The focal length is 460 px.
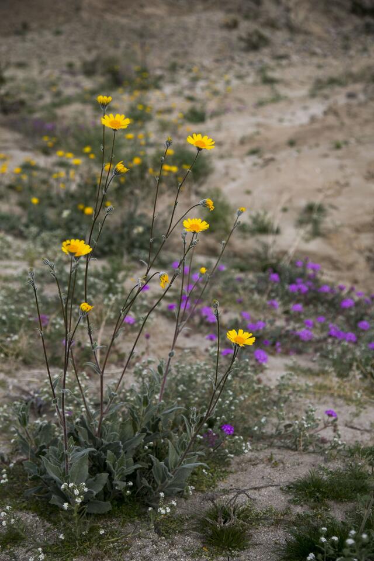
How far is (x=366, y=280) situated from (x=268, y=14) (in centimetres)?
1813

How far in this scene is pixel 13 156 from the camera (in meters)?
7.84

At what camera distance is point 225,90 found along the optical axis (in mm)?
12133

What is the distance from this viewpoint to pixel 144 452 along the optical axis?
2.50 meters

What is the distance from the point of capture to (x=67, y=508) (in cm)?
210

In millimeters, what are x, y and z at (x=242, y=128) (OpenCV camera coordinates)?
(1139, -3141, 9406)

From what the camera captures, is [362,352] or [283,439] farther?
[362,352]

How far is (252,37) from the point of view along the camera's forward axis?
16375 millimetres

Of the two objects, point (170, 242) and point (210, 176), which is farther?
point (210, 176)

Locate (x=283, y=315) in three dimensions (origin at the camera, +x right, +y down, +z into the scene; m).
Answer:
(1.03, 0.38, 4.85)

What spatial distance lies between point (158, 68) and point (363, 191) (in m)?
9.59

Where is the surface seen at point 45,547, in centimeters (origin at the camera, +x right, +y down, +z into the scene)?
(-65, 124, 212)

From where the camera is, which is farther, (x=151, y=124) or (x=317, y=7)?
(x=317, y=7)

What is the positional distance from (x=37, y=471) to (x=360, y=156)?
6751mm

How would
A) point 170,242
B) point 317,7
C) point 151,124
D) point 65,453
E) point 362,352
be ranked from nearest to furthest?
point 65,453, point 362,352, point 170,242, point 151,124, point 317,7

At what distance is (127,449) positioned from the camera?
2338 millimetres

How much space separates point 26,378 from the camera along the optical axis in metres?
3.43

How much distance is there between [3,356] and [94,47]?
1494 centimetres

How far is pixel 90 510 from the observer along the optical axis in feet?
7.31

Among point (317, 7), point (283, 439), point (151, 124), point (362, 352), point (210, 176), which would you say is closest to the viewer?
point (283, 439)

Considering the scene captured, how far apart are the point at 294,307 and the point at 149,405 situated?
2.39 m

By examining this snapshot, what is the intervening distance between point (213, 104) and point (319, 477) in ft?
32.7

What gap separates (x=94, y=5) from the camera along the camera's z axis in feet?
60.8
